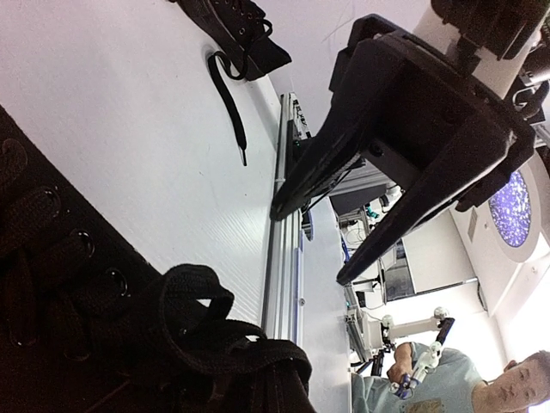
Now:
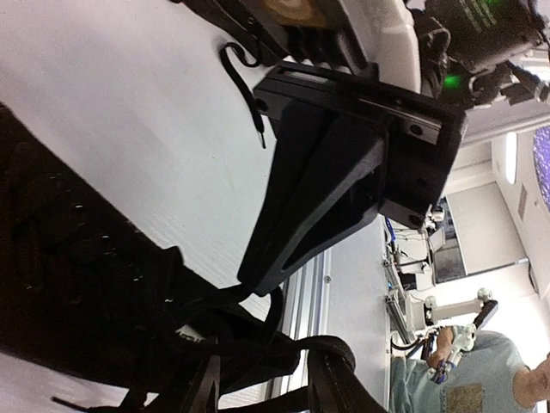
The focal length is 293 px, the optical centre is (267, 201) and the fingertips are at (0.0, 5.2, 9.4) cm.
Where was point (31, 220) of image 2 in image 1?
[23, 252]
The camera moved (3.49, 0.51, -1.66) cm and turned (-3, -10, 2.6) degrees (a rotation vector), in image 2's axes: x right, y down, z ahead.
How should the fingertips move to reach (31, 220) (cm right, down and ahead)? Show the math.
Same point in image 1: (23, 252)
Lens distortion: too large to triangulate
Estimated depth ≈ 8.2 cm
Right of the camera ≈ -8.5 cm
Down from the camera ≈ 0.7 cm
From the fingertips = (right, down, depth) - fingertips = (-8.5, 0.7, 8.2) - (0.0, 5.2, 9.4) = (-8.5, -4.5, -1.2) cm
Between the fingers? no
